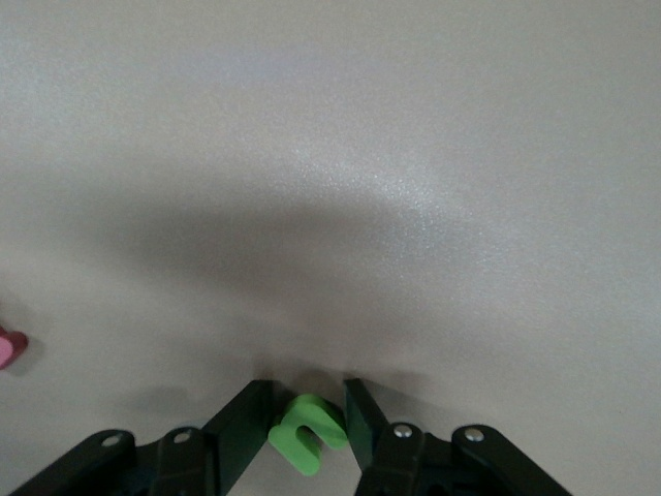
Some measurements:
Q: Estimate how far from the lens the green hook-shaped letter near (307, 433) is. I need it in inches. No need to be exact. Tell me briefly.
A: 6 in from the camera.
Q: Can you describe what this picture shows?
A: A black two-fingered gripper is positioned around a curved green piece on a plain, pale surface, with part of a pink object at the left edge.
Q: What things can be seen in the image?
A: A black gripper, a curved green piece, part of a pink object and a pale surface.
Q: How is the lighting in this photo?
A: Dim, with soft shadows and a faint glare
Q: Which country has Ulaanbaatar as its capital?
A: Mongolia
